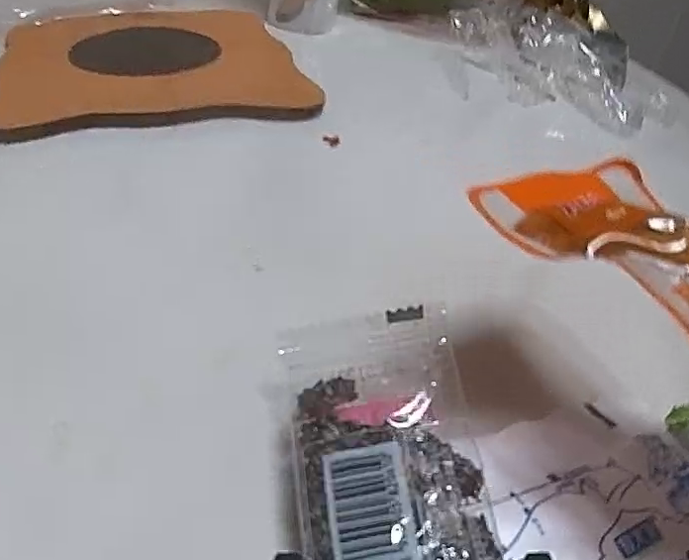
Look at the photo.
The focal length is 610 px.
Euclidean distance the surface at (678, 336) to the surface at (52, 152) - 30.7 cm
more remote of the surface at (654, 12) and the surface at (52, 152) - The surface at (654, 12)
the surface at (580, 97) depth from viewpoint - 47.4 cm
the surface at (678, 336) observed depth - 25.6 cm
